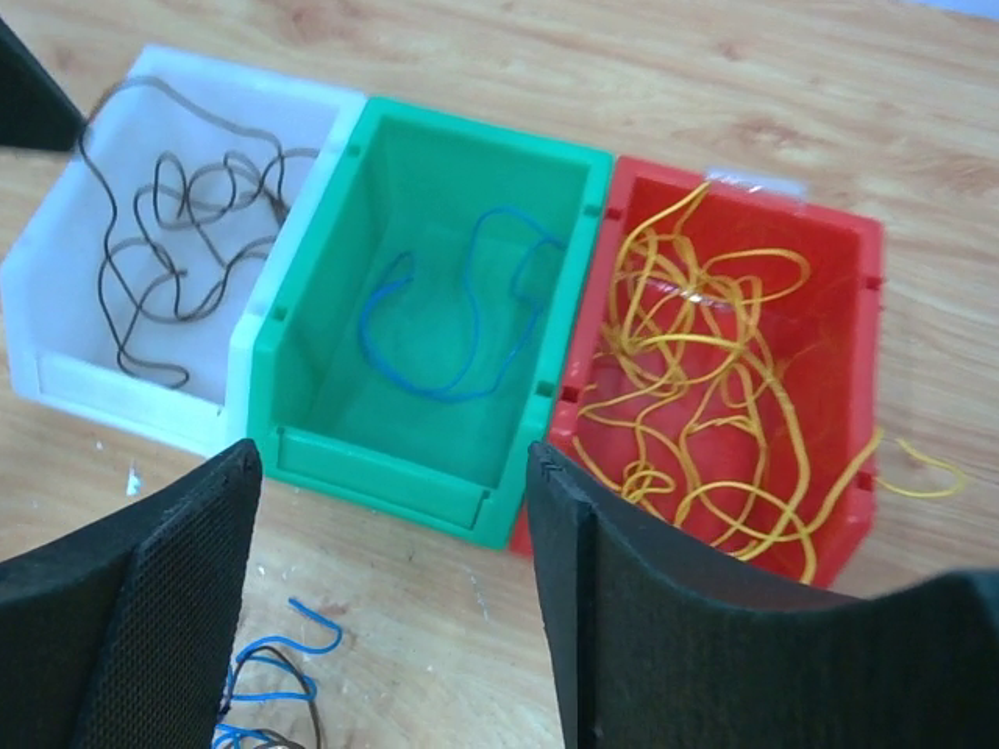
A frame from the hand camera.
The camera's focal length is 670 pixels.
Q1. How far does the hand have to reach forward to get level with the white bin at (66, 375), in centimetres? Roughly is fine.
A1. Something like 11 centimetres.

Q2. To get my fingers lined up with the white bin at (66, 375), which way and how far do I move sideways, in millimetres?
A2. Roughly 157 millimetres left for the white bin at (66, 375).

